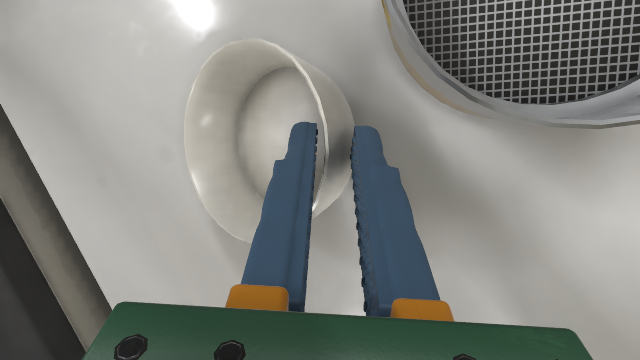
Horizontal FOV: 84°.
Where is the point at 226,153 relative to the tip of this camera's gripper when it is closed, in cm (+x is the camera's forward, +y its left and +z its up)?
(5.3, 6.4, -0.2)

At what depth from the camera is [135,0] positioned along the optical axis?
25.0cm

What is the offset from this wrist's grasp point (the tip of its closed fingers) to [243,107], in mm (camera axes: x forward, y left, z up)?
(51, 53, 26)

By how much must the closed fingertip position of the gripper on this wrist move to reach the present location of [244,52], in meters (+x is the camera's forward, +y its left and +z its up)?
(0.012, 0.044, 0.045)

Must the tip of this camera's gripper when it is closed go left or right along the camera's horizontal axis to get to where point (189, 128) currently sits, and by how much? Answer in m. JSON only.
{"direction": "left", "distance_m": 0.081}

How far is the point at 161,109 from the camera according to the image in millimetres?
261

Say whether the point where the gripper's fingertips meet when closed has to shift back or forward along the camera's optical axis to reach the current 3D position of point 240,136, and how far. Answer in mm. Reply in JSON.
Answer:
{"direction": "forward", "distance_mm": 56}

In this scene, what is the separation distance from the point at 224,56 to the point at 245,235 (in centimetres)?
9.2

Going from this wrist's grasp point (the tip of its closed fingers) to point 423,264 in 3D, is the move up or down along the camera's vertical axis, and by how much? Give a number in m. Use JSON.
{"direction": "down", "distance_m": 0.039}

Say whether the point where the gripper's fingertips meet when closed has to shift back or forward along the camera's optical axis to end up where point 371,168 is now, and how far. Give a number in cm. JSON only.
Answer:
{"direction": "back", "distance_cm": 4.0}

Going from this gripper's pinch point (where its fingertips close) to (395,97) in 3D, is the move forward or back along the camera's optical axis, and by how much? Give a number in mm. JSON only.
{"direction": "forward", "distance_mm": 57}

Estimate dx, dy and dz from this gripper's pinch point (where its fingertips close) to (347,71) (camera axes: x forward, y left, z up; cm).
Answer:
(6.0, -1.1, 5.0)

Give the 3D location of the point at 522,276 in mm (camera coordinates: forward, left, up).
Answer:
(227, -128, -61)

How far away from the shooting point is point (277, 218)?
0.101 metres

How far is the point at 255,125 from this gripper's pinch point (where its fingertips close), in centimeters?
6.7

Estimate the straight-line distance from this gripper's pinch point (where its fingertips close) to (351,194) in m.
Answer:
0.081

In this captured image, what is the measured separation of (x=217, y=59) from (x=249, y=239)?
9.3 cm

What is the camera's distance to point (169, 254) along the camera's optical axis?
28.2 cm

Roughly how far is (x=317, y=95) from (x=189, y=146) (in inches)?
3.74

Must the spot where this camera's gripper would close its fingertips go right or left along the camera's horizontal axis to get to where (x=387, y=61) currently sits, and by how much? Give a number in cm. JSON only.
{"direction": "right", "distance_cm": 3.5}
